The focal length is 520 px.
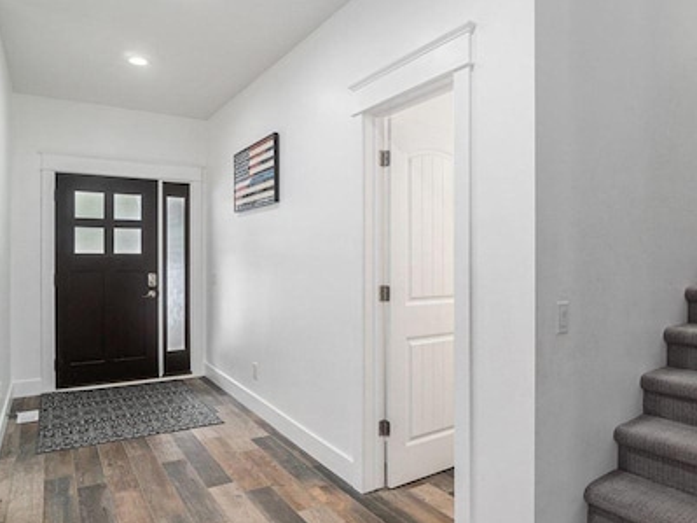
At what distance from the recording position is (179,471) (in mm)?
3138

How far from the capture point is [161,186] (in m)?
5.53

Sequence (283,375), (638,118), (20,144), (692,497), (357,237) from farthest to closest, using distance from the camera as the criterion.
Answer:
(20,144) > (283,375) > (357,237) > (638,118) > (692,497)

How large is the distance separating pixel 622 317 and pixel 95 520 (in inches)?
103

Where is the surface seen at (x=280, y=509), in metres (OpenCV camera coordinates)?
(-0.33, 1.24, 2.64)

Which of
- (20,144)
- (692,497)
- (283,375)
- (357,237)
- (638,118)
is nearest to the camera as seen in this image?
(692,497)

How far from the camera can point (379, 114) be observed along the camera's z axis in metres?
2.76

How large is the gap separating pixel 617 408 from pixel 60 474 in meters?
3.03

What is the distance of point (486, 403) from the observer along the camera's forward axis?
198cm

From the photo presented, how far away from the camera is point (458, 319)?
2100mm

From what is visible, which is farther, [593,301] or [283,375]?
[283,375]

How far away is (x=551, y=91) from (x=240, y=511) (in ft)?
7.83

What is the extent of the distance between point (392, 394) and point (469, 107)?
5.20 feet

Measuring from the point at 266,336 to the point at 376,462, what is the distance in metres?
1.55

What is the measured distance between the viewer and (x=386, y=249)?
284 centimetres

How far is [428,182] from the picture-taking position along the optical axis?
303 cm

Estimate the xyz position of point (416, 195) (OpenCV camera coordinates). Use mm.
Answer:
(401, -383, 2969)

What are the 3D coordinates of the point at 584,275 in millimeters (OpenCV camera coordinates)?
(911, 54, 1928)

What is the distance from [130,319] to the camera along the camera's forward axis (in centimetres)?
538

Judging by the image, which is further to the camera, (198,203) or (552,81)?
(198,203)

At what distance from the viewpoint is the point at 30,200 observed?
496 cm

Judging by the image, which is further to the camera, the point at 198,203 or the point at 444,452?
the point at 198,203

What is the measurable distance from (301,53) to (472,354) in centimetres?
243
